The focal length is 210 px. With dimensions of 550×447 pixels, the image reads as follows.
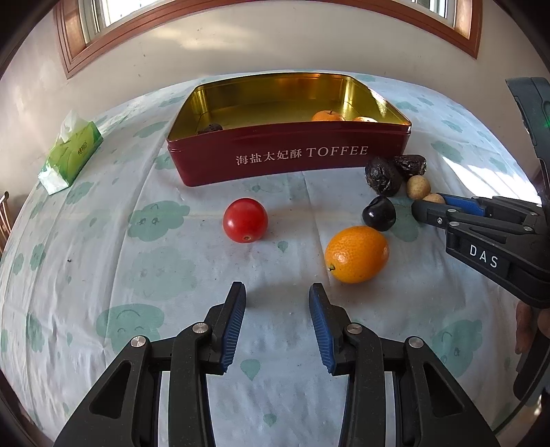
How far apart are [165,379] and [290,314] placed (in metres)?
0.095

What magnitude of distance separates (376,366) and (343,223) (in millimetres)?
117

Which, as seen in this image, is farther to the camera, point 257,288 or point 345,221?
point 345,221

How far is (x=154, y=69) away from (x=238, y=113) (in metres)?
0.510

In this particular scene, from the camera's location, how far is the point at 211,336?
2.93 inches

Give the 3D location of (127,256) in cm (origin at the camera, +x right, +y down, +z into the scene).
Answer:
(-12.8, 2.1, 14.8)

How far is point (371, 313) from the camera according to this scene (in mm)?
118

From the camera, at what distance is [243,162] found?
0.566 feet

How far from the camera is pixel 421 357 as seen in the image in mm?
53

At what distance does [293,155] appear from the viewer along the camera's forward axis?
17.4cm

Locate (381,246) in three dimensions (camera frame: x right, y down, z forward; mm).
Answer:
(62, 8, 115)

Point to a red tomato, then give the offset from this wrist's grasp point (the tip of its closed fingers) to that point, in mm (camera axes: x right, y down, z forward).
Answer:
(245, 220), offset (-19, -43, 3)

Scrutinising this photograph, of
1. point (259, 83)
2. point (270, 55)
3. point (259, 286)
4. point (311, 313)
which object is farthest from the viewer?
point (270, 55)

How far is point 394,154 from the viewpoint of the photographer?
0.592 feet

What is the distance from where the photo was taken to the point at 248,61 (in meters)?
0.472

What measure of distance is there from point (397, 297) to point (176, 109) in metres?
0.419

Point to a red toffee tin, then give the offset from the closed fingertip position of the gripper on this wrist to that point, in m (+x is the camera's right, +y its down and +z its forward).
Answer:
[288,161], offset (0.012, -0.097, 0.049)

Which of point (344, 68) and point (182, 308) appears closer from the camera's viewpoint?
point (182, 308)

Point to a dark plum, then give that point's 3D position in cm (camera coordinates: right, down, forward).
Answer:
[378, 213], at (7.4, -1.4, 13.8)

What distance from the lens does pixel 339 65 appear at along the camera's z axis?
47.8cm

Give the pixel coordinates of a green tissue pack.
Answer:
(70, 154)
